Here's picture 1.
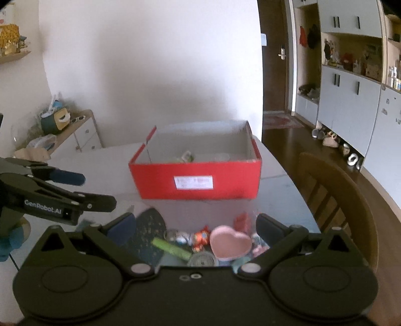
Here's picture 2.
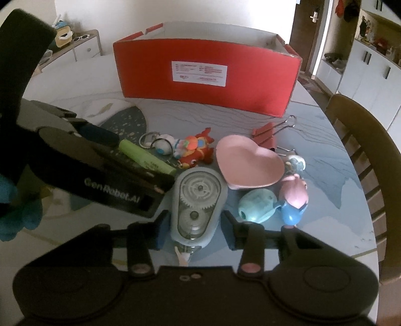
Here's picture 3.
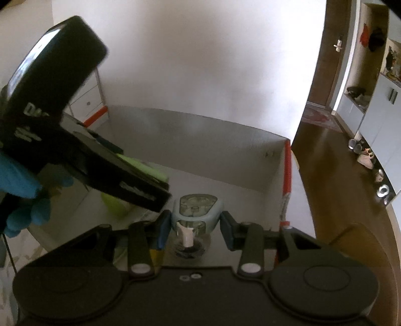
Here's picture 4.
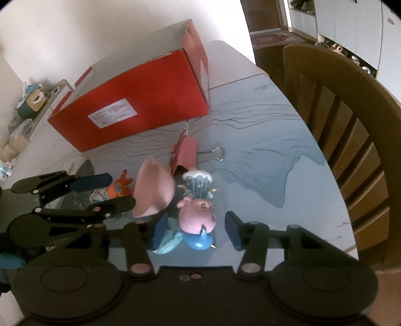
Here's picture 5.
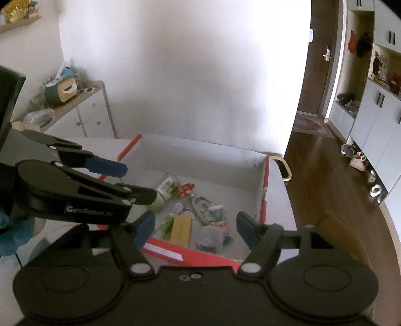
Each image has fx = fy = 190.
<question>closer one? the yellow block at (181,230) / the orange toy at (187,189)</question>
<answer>The yellow block</answer>
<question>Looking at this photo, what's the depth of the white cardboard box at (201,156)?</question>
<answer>14.6 inches</answer>
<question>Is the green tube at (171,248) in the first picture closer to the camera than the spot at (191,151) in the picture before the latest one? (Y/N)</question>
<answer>N</answer>
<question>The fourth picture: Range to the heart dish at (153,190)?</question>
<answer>6.5 inches</answer>
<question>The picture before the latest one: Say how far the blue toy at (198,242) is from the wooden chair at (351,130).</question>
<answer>12.4 inches</answer>
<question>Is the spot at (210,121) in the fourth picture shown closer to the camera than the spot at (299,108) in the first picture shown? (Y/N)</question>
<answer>Y</answer>
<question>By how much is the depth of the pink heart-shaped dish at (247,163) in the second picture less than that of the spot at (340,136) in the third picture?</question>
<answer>59.4 inches</answer>
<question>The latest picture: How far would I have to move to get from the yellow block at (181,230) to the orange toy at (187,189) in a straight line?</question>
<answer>3.8 inches</answer>
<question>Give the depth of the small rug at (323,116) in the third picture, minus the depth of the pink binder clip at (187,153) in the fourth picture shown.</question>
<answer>67.8 inches</answer>
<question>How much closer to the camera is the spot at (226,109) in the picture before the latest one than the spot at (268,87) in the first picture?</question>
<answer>88.0 inches</answer>
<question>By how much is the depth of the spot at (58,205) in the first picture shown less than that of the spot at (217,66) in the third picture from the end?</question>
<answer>28.4 inches</answer>
